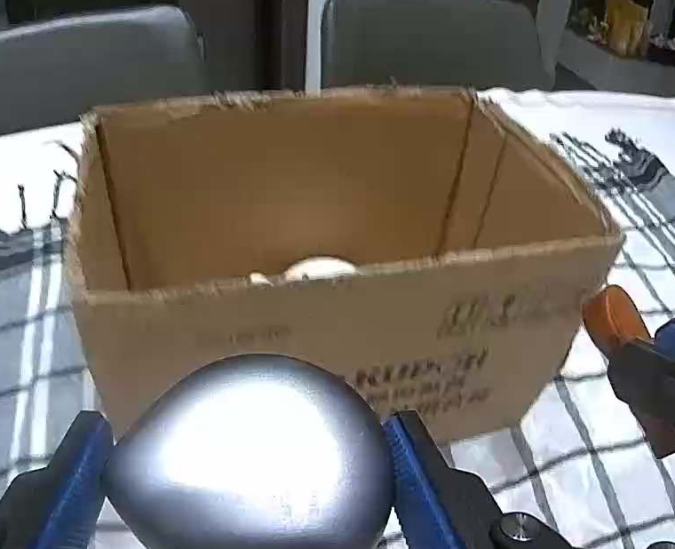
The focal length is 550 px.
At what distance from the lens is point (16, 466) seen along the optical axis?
254 millimetres

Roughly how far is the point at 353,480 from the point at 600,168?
1.960 feet

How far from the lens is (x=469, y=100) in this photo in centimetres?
31.6

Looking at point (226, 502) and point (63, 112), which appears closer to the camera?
point (226, 502)

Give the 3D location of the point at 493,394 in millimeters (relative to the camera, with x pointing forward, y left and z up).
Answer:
(273, -83, -62)

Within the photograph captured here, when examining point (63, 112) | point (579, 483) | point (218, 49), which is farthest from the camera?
point (218, 49)

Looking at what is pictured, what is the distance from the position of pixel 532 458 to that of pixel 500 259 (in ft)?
0.54

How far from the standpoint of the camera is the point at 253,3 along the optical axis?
1.50 meters

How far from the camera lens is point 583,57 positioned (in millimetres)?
2411

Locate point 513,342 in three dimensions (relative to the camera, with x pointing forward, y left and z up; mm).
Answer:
(241, -82, -30)

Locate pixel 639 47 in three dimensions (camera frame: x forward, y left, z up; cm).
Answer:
(229.0, -157.0, 112.1)

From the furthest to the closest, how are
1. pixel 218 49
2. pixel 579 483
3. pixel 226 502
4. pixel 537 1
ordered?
pixel 537 1, pixel 218 49, pixel 579 483, pixel 226 502

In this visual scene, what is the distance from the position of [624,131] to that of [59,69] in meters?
0.75

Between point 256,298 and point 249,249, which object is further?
point 249,249

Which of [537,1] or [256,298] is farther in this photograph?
[537,1]

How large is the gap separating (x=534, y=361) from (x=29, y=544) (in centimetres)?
24.3

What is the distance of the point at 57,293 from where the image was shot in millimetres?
356

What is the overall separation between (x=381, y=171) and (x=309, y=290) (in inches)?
6.78

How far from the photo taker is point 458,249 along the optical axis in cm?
37.2

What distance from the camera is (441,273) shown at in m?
0.19

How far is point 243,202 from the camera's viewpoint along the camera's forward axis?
0.32 metres

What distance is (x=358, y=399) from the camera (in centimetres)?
11.1

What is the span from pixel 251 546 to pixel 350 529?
0.02 meters
